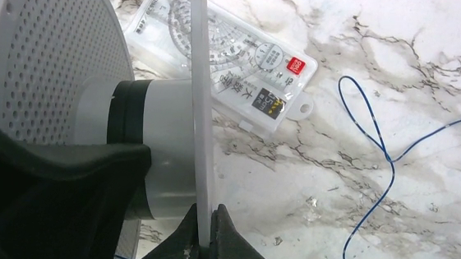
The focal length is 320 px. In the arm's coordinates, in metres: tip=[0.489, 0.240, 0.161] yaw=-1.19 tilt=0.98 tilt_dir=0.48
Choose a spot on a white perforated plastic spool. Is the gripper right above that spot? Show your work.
White perforated plastic spool: at (54, 41)
Spot straight below the gripper: (244, 207)
Offset right in the picture ≈ -0.056 m
Offset up in the picture ≈ 0.068 m
Picture right, in the arm's axes = (cos(yaw), sin(yaw)) = (cos(-1.19), sin(-1.19)) = (0.372, -0.928)
Picture up, in the arm's axes = (-sin(yaw), cos(yaw)) = (0.928, 0.372)
Move = offset right × picture right + offset up × picture up = -0.056 × (0.372, -0.928) + 0.068 × (0.928, 0.372) = (0.042, 0.077) m
Goal = tip + move = (0.489, 0.240) + (0.042, 0.077) = (0.531, 0.317) m
Length of the move = √(0.042² + 0.077²) = 0.088 m
Lined up (within 0.02 m)? 0.088 ≥ 0.02, so no
